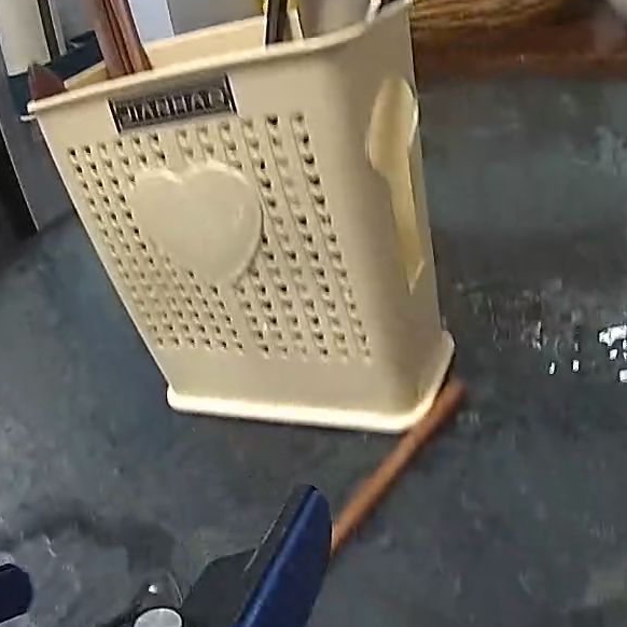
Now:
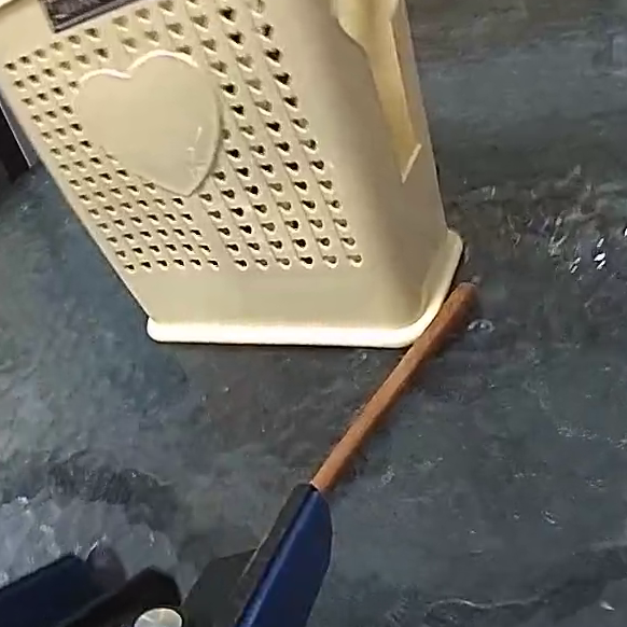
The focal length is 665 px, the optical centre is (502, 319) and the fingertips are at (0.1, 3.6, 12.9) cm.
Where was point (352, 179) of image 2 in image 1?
[369, 287]
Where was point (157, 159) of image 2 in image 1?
[200, 253]
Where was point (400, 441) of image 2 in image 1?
[393, 514]
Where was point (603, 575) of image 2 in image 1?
out of view
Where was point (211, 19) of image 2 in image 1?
[263, 145]
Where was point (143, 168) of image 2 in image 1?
[186, 259]
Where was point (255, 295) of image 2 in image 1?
[273, 377]
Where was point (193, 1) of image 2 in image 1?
[249, 127]
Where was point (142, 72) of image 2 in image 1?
[196, 180]
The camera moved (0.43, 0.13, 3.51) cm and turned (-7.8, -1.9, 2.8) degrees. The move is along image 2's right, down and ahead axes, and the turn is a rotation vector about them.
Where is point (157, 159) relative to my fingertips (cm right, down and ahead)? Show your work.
Same point in image 1: (200, 253)
Lens distortion: too large to triangulate
Estimated depth ≈ 18.4 cm
Right of the camera ≈ -10.8 cm
Down from the camera ≈ -5.0 cm
From the fingertips = (right, down, depth) − fingertips = (-10.8, -5.0, 18.4) − (0.1, 3.6, 12.9) = (-10.9, -8.6, 5.5) cm
Would the fingertips close on that exact spot? no
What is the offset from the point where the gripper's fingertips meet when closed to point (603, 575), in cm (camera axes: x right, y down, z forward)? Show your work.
Same point in image 1: out of view, so can't triangulate
Estimated depth ≈ 16.0 cm
Right of the camera ≈ 2.6 cm
Down from the camera ≈ 6.6 cm
From the fingertips = (right, down, depth) − fingertips = (2.6, 6.6, 16.0) − (0.1, 3.6, 12.9) = (2.5, 3.0, 3.1) cm
Would the fingertips close on that exact spot? no
